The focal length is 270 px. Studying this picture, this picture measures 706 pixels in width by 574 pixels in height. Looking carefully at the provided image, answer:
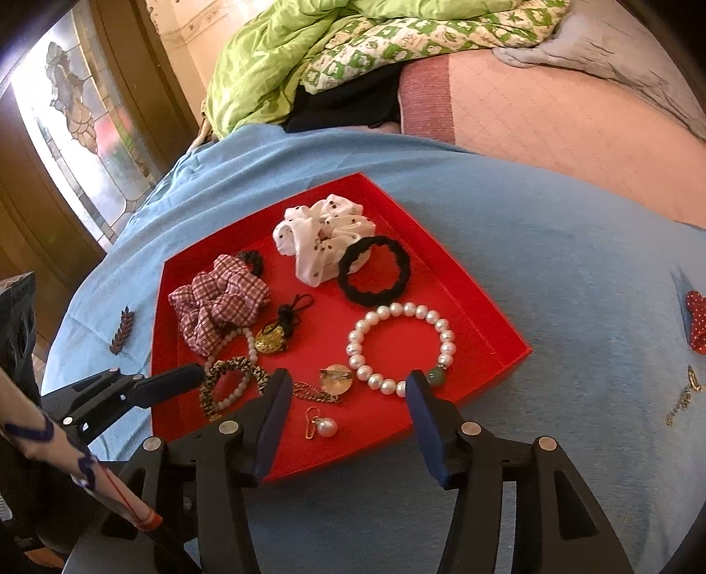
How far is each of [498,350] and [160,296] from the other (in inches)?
11.22

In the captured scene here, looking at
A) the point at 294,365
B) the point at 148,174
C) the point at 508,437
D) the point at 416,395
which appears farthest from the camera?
the point at 148,174

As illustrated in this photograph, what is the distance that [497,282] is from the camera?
193 mm

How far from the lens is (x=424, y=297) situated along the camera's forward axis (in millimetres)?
196

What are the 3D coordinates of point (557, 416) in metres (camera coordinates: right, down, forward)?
(0.132, 0.071, 0.123)

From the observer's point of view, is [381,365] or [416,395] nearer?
[416,395]

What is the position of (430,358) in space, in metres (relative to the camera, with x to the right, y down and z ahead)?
(0.053, 0.035, 0.166)

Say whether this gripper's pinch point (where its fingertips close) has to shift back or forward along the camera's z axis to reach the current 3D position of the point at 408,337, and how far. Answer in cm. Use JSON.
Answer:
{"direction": "forward", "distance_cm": 4.9}

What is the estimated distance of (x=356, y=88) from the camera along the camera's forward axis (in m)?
0.391

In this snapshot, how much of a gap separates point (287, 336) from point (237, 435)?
12.4 centimetres

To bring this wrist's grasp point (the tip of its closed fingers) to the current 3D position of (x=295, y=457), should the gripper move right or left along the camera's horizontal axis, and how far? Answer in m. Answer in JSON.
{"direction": "left", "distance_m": 0.033}

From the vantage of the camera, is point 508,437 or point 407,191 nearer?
point 508,437

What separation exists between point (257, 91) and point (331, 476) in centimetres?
60.9

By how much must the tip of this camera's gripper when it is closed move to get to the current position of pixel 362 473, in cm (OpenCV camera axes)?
(0.7, 6.2, 0.5)

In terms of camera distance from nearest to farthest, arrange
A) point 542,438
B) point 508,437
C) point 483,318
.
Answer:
point 542,438, point 508,437, point 483,318

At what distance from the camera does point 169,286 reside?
0.237 metres

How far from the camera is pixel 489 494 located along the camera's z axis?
0.048 m

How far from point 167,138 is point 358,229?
1.033 meters

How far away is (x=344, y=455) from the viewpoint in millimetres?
113

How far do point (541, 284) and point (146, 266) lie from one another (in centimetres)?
46.3

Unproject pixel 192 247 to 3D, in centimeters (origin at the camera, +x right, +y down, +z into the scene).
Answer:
(-16.5, -6.0, 24.9)

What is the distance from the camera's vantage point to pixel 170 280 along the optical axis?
0.245m

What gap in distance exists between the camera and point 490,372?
0.152m

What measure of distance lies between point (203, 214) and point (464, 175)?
1.172 feet

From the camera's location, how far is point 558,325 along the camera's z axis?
157 millimetres

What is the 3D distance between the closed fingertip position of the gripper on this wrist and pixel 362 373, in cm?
3.5

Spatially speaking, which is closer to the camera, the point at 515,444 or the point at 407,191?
the point at 515,444
